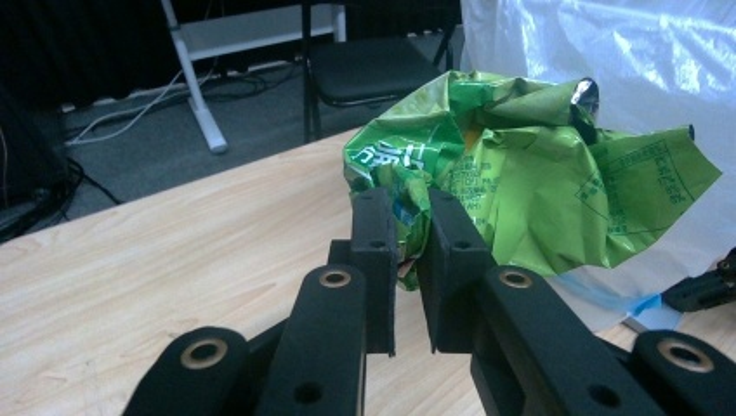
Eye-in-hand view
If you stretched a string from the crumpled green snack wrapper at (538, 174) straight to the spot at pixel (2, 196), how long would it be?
66.5in
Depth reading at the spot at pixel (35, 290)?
13.5in
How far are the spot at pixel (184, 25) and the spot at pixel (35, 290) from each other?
60.7in
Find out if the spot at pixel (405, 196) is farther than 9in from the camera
no
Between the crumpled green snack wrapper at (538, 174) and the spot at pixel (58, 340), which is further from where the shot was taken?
the spot at pixel (58, 340)
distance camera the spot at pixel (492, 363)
2.9in
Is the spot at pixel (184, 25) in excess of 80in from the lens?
no
